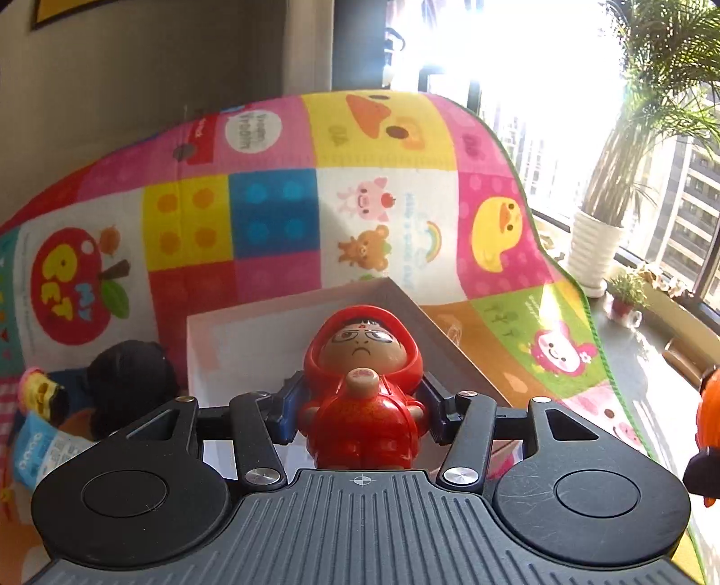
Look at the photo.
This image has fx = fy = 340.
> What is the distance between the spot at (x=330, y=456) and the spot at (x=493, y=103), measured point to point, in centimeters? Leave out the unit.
272.9
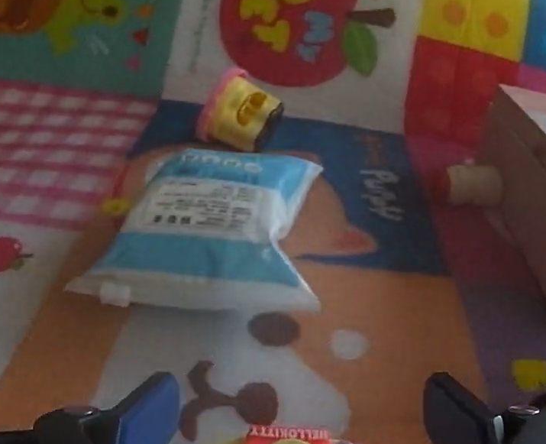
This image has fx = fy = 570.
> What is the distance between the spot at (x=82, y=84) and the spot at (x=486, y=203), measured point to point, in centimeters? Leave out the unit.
32.8
